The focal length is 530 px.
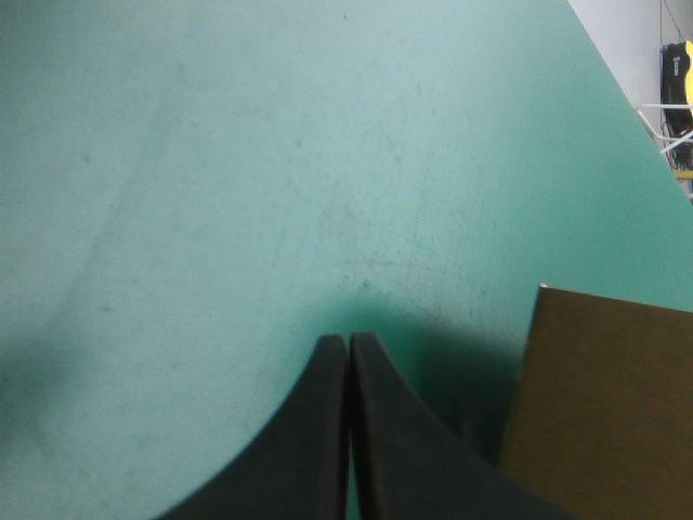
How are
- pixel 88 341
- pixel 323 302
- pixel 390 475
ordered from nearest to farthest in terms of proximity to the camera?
pixel 390 475 → pixel 88 341 → pixel 323 302

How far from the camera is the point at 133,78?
0.177 m

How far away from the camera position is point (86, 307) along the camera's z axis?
158mm

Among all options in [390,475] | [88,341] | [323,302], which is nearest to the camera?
[390,475]

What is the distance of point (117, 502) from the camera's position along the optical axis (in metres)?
0.157

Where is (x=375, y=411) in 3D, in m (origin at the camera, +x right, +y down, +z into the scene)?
(0.005, 0.028, 0.084)

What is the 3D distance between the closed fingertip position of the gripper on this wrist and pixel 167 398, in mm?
81

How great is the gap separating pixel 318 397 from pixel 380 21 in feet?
0.831

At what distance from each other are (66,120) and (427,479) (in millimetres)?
144

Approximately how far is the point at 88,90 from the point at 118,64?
1.5 cm

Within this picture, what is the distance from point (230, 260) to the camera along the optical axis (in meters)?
0.197

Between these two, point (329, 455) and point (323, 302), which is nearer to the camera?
point (329, 455)

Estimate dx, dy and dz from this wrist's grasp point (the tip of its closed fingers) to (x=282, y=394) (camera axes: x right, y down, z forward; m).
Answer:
(-0.025, 0.031, 0.087)

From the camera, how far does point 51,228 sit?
15.2 cm

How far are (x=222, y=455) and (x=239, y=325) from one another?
44 millimetres

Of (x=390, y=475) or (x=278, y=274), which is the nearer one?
(x=390, y=475)

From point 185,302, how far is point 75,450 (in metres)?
0.053

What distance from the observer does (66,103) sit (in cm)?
15.9

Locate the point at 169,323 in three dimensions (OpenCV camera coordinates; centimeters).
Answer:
(-5.7, 3.0, 17.7)

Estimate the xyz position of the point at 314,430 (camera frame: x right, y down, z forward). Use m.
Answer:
(-0.004, 0.029, 0.079)

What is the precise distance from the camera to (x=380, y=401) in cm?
8.7

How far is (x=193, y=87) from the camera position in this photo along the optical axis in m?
0.197

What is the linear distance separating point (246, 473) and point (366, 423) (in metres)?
0.021

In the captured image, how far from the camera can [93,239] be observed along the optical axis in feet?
0.528

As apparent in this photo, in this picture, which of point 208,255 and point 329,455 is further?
point 208,255

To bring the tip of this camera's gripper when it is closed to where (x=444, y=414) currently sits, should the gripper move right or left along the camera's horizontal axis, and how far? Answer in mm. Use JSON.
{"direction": "right", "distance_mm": 52}

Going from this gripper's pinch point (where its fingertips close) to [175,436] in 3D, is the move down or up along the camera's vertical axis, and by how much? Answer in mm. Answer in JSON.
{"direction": "down", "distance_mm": 34}
